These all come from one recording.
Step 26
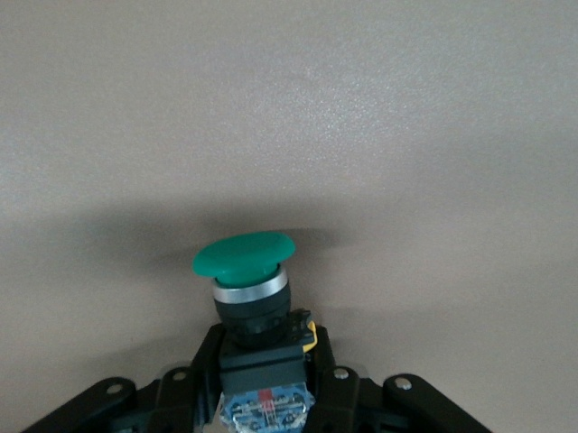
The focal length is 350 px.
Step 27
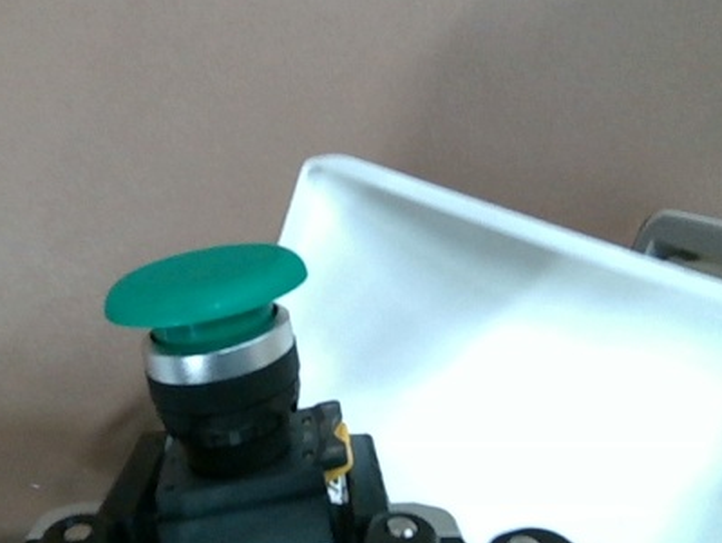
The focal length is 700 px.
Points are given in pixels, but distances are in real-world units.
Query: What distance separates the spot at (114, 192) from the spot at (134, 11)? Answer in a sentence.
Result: From the spot at (114, 192) to the spot at (134, 11) it is 2.9 inches.
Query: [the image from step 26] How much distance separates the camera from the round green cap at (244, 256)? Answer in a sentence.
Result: By my estimate, the round green cap at (244, 256) is 5.1 inches from the camera.
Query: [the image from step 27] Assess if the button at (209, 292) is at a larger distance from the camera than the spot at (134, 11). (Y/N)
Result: N.
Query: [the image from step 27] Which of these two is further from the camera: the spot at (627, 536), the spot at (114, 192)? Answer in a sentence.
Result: Of the two, the spot at (627, 536) and the spot at (114, 192), the farther is the spot at (114, 192).
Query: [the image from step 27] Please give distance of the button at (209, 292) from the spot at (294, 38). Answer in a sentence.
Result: The distance of the button at (209, 292) from the spot at (294, 38) is about 6.8 inches.
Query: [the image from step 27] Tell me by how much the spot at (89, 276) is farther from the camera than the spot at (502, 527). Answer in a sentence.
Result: The range offset of the spot at (89, 276) beyond the spot at (502, 527) is 1.5 inches.
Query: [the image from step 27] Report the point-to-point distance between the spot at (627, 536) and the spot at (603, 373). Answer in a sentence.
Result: The distance from the spot at (627, 536) to the spot at (603, 373) is 2.2 inches.
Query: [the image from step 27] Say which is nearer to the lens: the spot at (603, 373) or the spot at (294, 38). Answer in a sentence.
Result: Of the spot at (294, 38) and the spot at (603, 373), the one nearer the lens is the spot at (603, 373).
